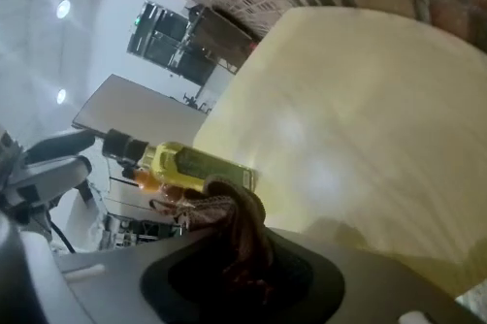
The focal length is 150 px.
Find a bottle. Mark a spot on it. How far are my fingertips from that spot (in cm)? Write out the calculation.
Where the fingertips would meet: at (236, 224), depth ≈ 10.7 cm
Bottle: at (179, 165), depth ≈ 17.6 cm
Forward = object depth - fingertip depth = 17.6 - 10.7 = 6.9 cm
Right of the fingertips ≈ -7.6 cm
Down from the fingertips ≈ -4.0 cm
Total distance = sqrt(forward^2 + right^2 + down^2) = sqrt(6.9^2 + (-7.6)^2 + (-4.0)^2) = 11.0 cm
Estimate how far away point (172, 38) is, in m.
3.680
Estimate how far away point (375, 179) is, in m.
0.101
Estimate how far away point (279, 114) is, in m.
0.228
